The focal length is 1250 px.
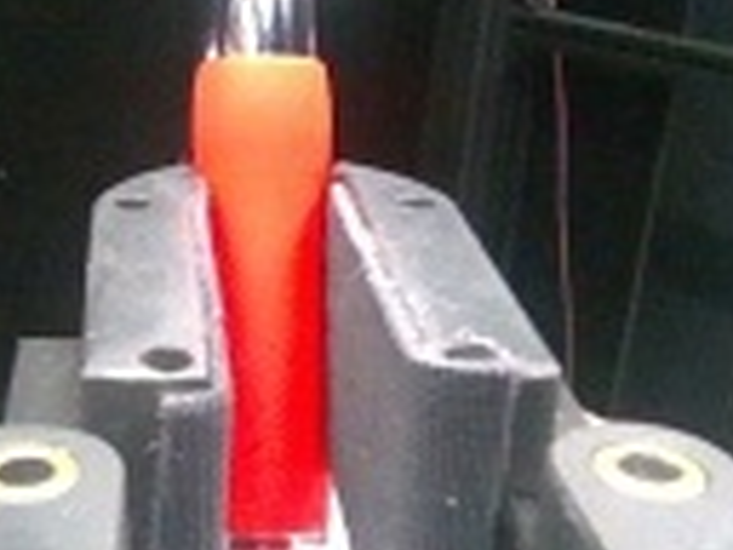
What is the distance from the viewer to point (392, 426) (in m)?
0.08

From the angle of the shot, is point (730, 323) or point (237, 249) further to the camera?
point (730, 323)

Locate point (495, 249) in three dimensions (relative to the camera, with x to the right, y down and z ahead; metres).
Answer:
(0.149, -0.034, 1.586)

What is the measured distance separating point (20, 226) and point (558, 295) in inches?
27.06

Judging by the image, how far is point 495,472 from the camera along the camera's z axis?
7.8 centimetres

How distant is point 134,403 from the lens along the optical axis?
2.82 inches

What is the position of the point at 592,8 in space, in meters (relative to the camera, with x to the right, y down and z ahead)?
(0.253, -0.310, 1.491)

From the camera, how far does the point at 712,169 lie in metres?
1.53

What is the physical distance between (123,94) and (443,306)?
1.25 meters

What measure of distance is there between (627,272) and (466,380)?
1.51 m

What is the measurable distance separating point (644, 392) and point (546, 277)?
7.04 inches

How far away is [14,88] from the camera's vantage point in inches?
47.24

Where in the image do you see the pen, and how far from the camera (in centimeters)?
[266, 220], 10.6 centimeters

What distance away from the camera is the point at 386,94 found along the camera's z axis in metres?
1.53

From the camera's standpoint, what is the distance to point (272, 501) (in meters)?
0.10

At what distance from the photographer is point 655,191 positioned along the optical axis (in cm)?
152.0
